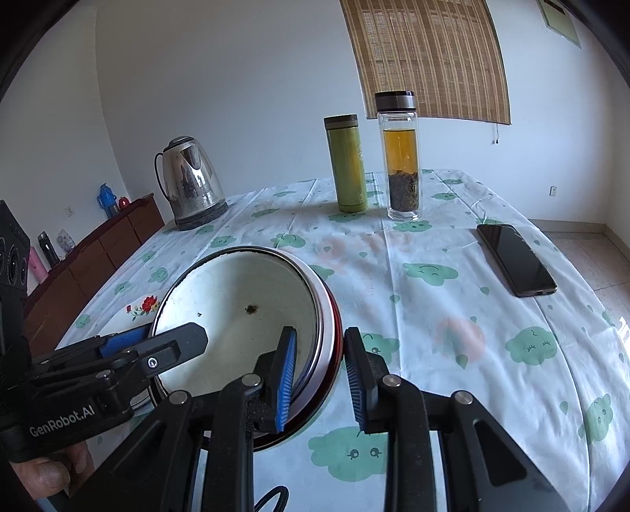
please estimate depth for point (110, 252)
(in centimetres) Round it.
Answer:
about 151 centimeters
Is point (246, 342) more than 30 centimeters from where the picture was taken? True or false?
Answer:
false
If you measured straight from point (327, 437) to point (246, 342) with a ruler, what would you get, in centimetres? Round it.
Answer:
about 9 centimeters
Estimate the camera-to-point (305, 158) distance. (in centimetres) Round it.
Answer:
about 163 centimeters
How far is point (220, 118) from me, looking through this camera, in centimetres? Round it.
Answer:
about 149 centimeters
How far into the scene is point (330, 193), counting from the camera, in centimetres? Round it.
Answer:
about 56 centimeters
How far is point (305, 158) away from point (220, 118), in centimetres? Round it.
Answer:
about 77 centimeters
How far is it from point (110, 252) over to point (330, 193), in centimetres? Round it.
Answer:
about 205 centimeters
